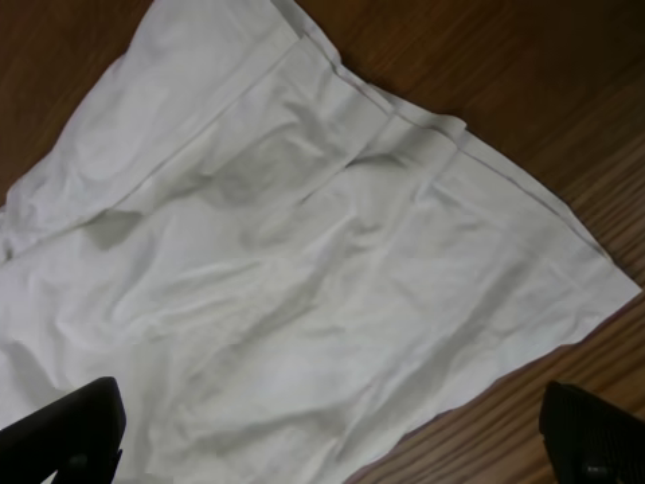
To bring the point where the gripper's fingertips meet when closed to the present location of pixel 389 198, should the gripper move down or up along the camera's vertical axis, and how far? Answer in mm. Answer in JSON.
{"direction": "up", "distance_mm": 62}

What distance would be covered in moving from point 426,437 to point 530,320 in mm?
110

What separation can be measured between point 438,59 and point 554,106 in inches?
2.86

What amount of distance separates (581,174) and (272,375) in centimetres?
24.5

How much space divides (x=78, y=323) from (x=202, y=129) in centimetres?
18.9

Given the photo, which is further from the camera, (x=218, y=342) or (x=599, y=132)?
(x=218, y=342)

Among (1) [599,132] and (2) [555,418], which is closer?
(2) [555,418]

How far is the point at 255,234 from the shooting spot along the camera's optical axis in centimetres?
30.5

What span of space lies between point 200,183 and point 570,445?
274 millimetres

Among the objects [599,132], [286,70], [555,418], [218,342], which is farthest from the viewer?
[218,342]

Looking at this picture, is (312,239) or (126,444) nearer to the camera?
(312,239)

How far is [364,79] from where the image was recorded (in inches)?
10.60

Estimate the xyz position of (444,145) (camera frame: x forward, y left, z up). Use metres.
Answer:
(0.264, -0.075, 0.059)

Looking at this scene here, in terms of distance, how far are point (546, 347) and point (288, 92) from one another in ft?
0.759

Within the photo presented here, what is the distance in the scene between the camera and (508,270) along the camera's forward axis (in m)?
0.268

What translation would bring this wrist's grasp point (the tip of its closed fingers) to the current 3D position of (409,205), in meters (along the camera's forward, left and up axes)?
(0.181, -0.051, 0.058)

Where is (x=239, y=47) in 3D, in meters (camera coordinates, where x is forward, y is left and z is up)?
(0.284, 0.053, 0.126)

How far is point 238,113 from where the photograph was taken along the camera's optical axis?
29.2cm

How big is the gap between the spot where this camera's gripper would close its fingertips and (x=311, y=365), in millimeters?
224

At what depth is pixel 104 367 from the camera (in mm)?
356

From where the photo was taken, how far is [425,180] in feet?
0.886

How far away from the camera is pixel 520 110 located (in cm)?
25.1

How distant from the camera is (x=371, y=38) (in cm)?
26.4

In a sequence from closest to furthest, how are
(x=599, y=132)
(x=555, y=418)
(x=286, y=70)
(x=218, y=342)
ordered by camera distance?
(x=555, y=418) < (x=599, y=132) < (x=286, y=70) < (x=218, y=342)

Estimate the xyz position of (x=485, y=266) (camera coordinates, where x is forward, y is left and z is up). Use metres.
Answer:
(0.271, -0.103, -0.016)

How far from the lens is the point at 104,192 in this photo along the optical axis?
327 mm

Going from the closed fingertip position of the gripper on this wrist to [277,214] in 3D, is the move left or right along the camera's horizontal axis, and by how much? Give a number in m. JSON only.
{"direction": "left", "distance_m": 0.034}
